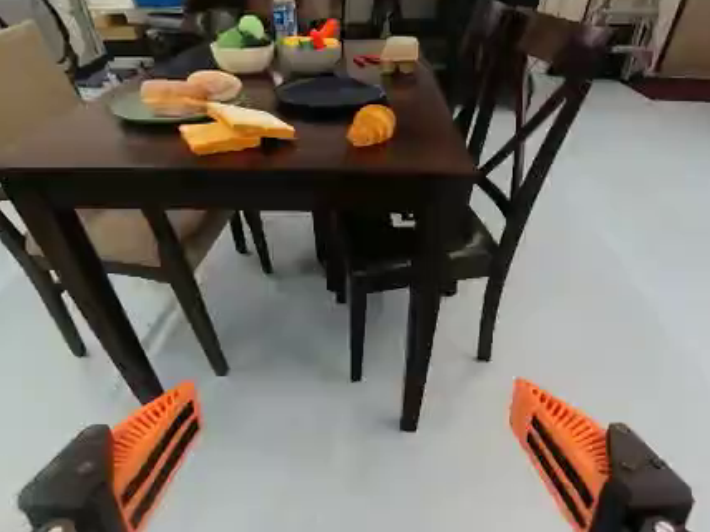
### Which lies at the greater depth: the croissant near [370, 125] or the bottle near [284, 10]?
the bottle

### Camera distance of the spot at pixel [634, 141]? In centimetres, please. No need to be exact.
287 cm

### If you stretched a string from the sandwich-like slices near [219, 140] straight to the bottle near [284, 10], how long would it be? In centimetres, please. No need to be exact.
63 cm

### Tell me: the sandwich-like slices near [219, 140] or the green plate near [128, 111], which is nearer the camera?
the sandwich-like slices

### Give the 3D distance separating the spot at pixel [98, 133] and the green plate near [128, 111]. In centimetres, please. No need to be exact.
8 cm

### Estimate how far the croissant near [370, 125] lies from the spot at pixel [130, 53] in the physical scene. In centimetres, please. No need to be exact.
432 cm

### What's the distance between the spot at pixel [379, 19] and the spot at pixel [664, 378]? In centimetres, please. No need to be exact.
343 cm

